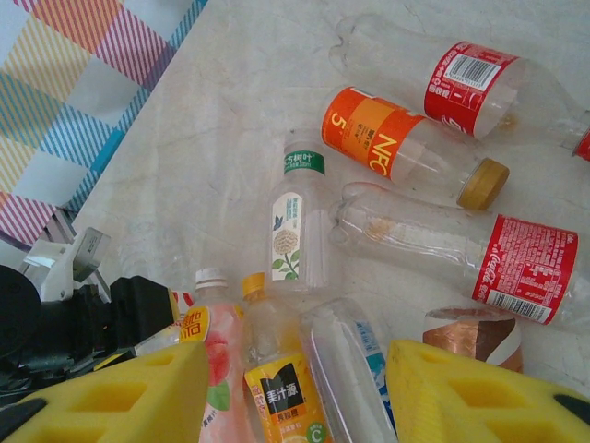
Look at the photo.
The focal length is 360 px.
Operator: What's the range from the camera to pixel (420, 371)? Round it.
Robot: 0.07 meters
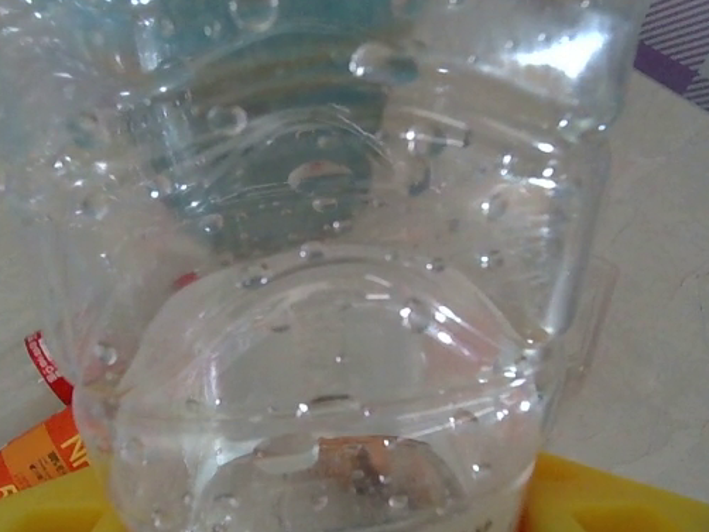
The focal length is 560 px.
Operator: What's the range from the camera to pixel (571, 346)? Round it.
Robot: 0.45 meters
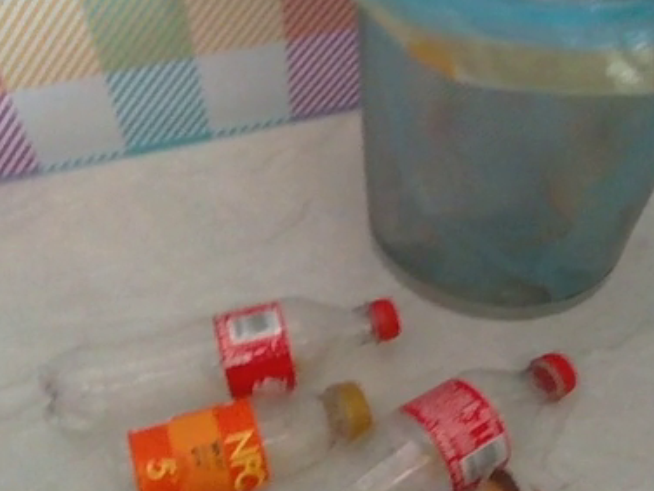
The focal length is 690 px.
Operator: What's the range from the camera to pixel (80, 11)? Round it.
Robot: 0.59 meters
